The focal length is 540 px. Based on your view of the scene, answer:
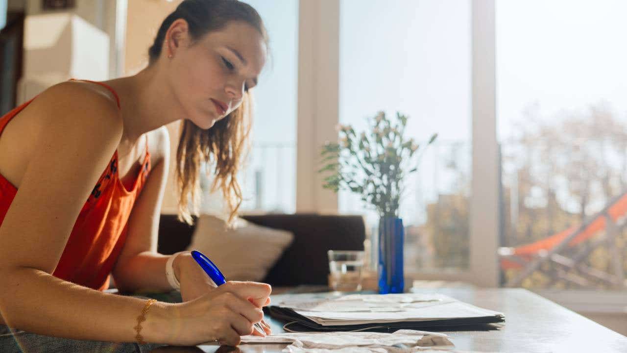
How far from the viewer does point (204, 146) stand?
161cm

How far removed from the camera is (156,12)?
387 cm

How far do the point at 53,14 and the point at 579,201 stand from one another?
4457mm

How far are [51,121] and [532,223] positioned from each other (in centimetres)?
469

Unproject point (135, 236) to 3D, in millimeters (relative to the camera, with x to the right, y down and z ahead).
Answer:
(-468, 157, 1429)

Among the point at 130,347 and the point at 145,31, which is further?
the point at 145,31

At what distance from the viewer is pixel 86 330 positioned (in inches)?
29.0

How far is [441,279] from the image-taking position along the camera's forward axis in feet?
12.2

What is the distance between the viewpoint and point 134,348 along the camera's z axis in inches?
30.2

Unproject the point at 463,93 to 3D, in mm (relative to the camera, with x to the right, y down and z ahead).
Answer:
(1047, -576, 3789)

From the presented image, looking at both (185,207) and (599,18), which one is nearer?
(185,207)

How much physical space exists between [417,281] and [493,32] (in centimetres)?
173

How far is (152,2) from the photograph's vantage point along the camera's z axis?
3.87 m

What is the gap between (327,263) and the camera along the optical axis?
8.71 feet

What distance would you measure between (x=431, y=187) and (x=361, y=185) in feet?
11.8

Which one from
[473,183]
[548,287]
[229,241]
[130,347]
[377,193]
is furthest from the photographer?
[548,287]

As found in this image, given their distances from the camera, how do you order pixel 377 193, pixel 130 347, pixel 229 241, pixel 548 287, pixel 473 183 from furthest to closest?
pixel 548 287 > pixel 473 183 > pixel 229 241 > pixel 377 193 > pixel 130 347

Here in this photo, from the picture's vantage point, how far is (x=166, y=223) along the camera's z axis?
8.92ft

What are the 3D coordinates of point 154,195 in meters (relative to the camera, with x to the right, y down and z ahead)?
(-0.43, 0.05, 1.48)

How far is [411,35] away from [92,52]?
2.24 meters

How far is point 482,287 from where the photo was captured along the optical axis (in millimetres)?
3402

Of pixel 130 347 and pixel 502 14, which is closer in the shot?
pixel 130 347

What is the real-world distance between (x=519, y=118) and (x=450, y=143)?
0.63 metres
